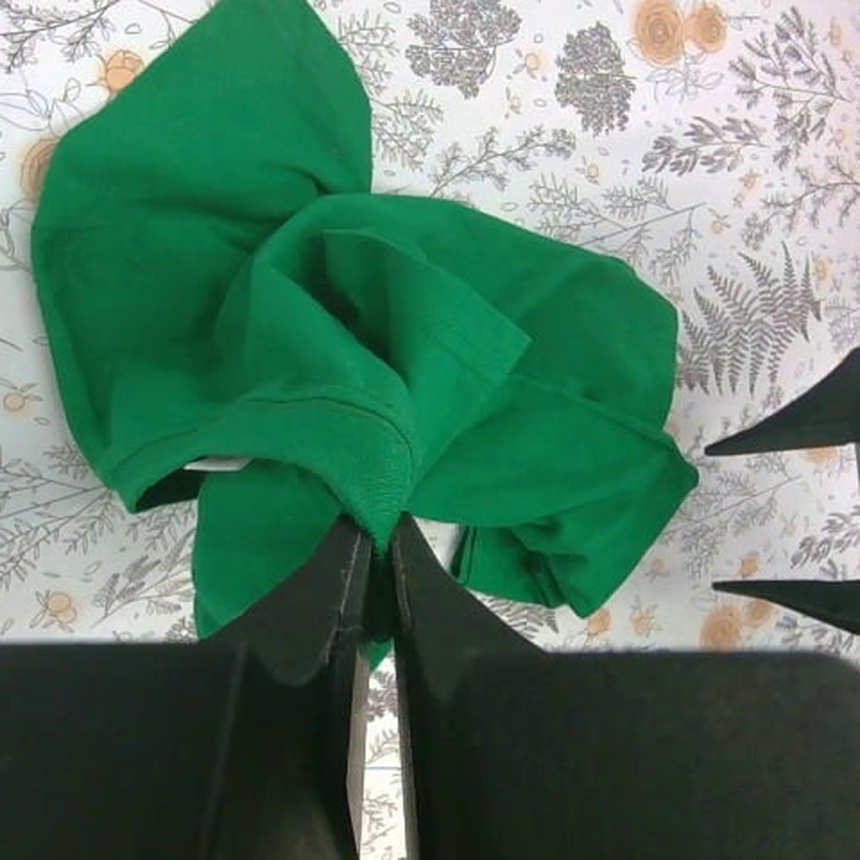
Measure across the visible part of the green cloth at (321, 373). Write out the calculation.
Real span ≈ 36.8 cm
Opposite edges: (55, 155), (601, 603)
Apparent span = sqrt((601 - 55)^2 + (603 - 155)^2) = 706 px
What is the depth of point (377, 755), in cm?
41.1
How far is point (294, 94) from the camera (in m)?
0.340
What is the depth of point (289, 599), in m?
0.093
